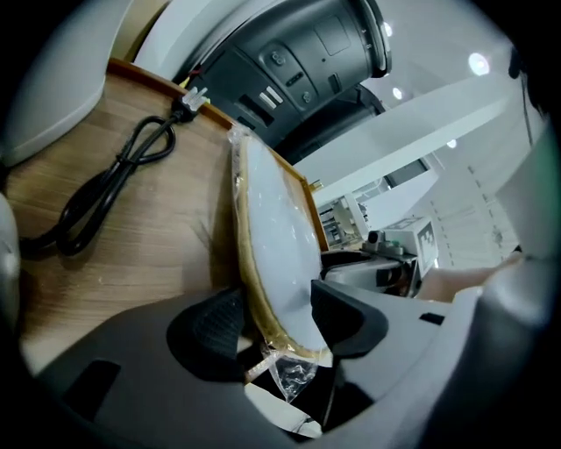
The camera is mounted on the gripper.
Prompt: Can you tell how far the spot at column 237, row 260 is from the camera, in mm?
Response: About 121 mm

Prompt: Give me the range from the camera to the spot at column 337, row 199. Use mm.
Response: About 821 mm

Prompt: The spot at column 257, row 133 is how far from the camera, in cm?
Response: About 59.2 cm

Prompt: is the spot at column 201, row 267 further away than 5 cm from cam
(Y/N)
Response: Y

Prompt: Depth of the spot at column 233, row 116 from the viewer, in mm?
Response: About 469 mm

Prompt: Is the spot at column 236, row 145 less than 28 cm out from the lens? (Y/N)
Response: Y

